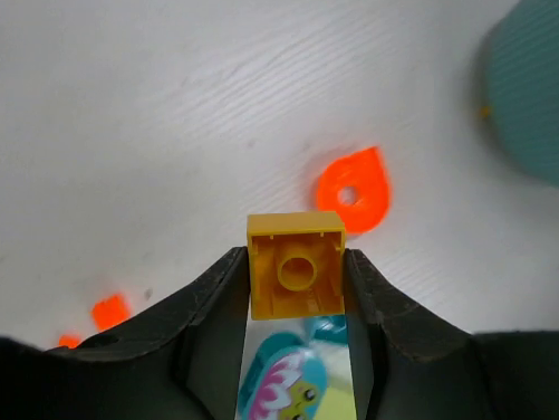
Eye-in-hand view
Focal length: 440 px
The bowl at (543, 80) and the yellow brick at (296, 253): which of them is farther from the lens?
I'd go with the bowl.
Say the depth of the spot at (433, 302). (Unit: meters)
It's roughly 0.290 m from the lens.
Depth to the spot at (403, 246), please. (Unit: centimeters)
Somewhere near 28.6 cm.
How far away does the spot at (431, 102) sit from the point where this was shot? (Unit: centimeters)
I'd estimate 28.9 cm.
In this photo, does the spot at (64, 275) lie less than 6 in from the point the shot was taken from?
no
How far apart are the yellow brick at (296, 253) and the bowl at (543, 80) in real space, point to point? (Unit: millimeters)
Roughly 189 mm.
